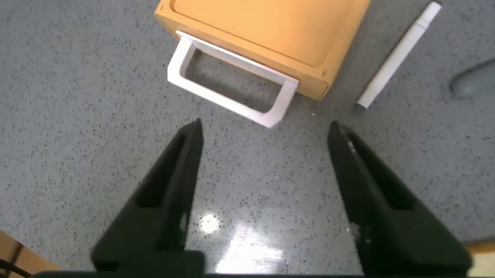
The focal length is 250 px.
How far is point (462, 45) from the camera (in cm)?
28.5
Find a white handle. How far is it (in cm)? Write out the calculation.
Location: (267, 119)
Edge pixels: (173, 55), (288, 106)
Size in pixels = √((288 - 173)² + (106 - 55)²) = 126 px
True size ≈ 14.6 cm
Distance = focal length × true size / size in pixels = 250 × 14.6 / 126 = 29.0 cm
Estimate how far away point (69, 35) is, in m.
0.366
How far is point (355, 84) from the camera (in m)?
0.300
